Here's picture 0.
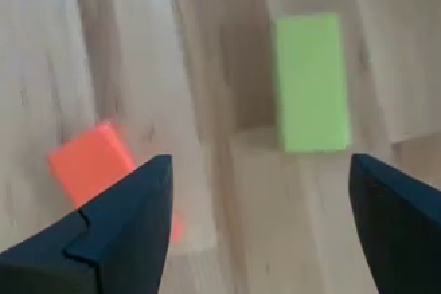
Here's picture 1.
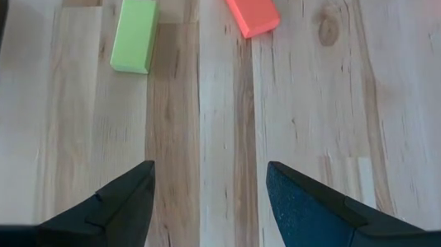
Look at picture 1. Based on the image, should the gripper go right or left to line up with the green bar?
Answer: Left.
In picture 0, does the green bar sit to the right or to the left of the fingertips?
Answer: Right.
